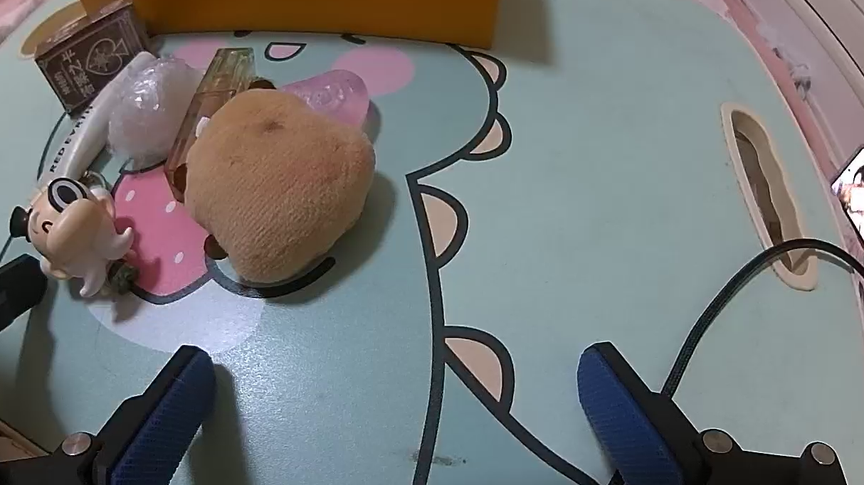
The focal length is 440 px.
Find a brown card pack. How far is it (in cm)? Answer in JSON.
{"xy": [87, 64], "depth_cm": 16.1}
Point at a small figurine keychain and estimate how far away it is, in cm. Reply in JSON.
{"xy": [80, 238], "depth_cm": 10.4}
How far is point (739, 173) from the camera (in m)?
0.15
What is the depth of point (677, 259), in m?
0.13
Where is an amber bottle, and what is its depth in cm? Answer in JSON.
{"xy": [215, 92], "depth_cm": 14.9}
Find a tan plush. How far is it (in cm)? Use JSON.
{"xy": [279, 188], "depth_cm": 11.0}
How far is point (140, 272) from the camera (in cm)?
12.9
